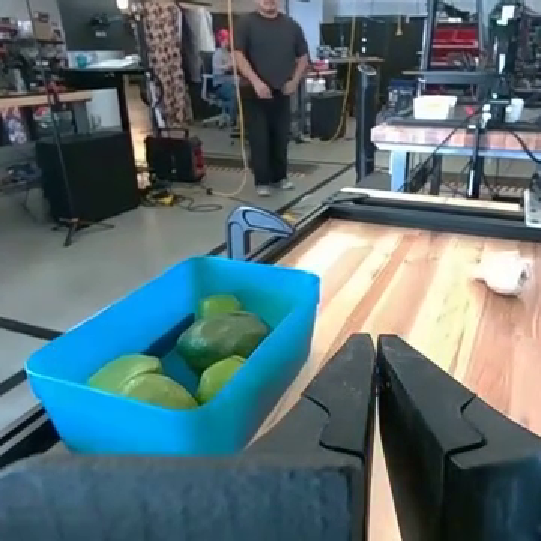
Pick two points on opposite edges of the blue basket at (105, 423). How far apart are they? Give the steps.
Physical span ≈ 18.0 cm
Opposite edges: (35, 353), (305, 358)
Apparent span = √((305 - 35)² + (358 - 353)²) = 270 px
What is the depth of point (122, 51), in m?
3.964
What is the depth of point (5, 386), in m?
1.738
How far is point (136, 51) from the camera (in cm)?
404.0
